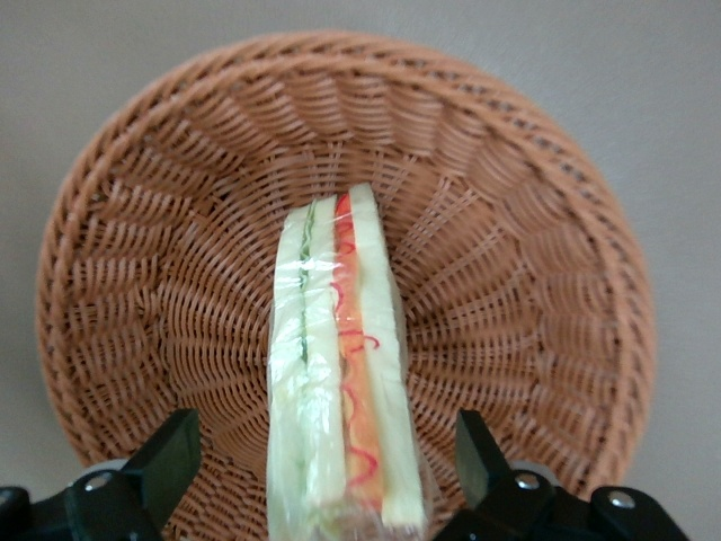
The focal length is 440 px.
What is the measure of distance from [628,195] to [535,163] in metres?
0.082

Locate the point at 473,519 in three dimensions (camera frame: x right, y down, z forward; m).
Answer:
(0.022, 0.048, 0.085)

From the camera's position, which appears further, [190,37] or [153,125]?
[190,37]

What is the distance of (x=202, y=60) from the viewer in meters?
0.178

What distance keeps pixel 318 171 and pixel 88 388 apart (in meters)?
0.172

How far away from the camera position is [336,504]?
0.130 meters

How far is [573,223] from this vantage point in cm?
18.2

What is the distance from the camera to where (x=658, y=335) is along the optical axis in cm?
23.7

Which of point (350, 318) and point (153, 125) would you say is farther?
point (153, 125)

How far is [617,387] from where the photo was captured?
0.189 meters

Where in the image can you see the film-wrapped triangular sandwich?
[337, 372]

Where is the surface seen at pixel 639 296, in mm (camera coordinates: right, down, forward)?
(113, 8, 178)

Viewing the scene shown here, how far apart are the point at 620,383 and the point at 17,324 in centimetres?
35.6

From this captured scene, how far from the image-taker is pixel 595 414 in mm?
200

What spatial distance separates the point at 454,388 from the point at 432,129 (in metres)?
0.141

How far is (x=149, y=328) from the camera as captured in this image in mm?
254

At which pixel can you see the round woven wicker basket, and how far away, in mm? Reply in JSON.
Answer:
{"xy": [541, 283], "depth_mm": 217}

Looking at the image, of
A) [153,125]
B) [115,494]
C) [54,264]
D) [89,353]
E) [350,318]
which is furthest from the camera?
[89,353]

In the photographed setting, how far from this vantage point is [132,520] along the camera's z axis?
0.086 metres
